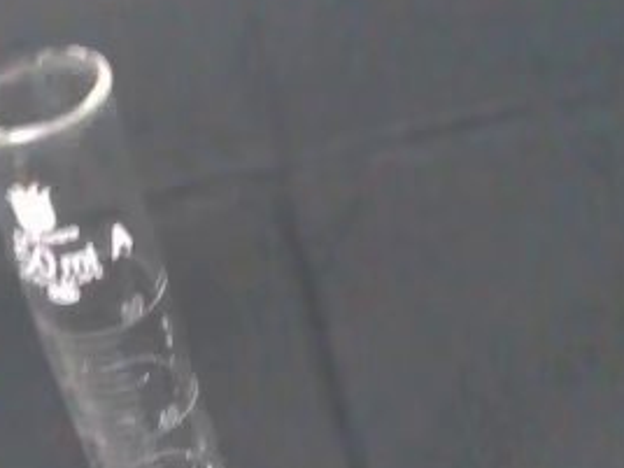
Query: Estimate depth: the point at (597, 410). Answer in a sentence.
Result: The point at (597, 410) sits about 43.7 cm away.
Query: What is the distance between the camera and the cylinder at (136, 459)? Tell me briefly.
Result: Roughly 28.7 cm from the viewpoint.
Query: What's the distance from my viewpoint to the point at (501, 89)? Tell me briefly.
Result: About 58.3 cm.
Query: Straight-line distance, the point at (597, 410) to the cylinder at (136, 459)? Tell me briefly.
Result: Around 19.4 cm.
